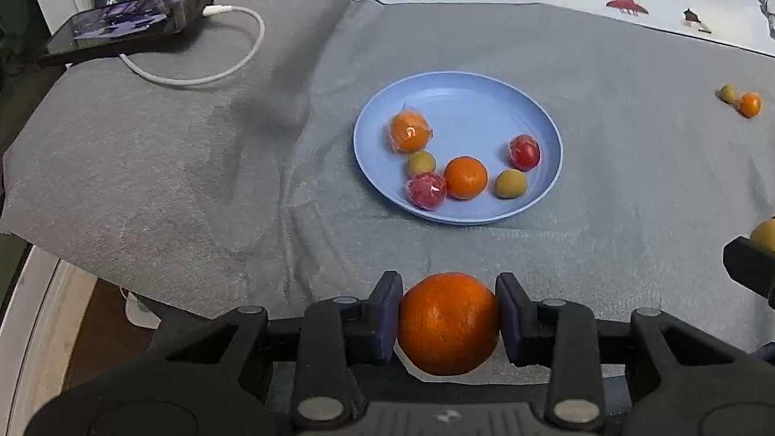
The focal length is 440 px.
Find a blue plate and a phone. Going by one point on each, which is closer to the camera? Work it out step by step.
Blue plate: at (475, 114), depth ≈ 45.3 cm
Phone: at (136, 24), depth ≈ 25.1 cm
Compare the depths: 25.1 < 45.3
Closer: phone
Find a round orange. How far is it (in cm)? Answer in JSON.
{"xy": [449, 318], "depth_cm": 11.9}
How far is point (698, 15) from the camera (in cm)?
67.4
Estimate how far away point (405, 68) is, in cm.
51.3
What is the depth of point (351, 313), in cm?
10.1
